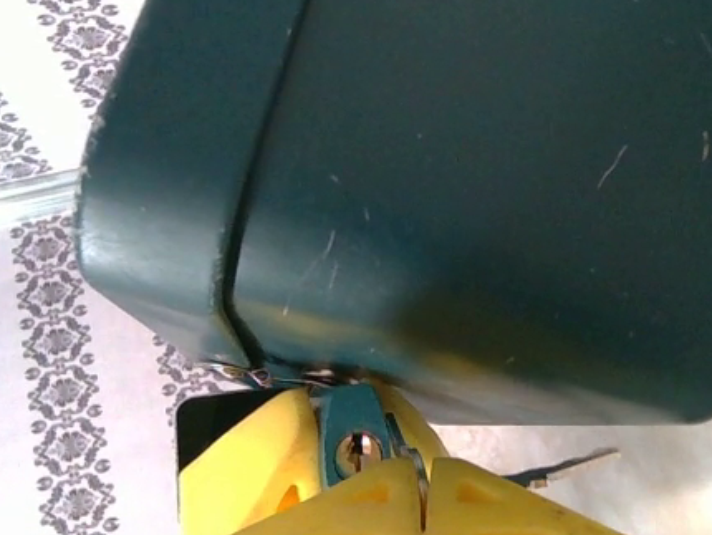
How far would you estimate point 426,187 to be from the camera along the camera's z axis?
77 mm

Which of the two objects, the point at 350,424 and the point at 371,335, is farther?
the point at 350,424

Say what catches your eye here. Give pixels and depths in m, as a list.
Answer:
- box (522, 143): 0.079 m
- padlock (351, 438): 0.112 m

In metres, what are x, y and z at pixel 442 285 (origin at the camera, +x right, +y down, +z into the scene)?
(0.010, 0.002, 0.077)

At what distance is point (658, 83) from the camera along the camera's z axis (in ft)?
0.27

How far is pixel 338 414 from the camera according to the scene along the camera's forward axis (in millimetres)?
113

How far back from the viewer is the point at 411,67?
0.260 feet

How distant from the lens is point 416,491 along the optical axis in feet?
0.27

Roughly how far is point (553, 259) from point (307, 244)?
0.03m

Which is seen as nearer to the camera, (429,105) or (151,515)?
(429,105)

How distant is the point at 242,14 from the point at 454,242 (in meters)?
0.04

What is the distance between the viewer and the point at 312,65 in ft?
0.26

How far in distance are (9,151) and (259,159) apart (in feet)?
2.59

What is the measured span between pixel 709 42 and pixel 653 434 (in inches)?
6.24

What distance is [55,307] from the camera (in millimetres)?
780

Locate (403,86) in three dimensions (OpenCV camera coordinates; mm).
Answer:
(6, -22, 79)

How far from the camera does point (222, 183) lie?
0.246ft

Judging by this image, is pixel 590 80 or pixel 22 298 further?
pixel 22 298
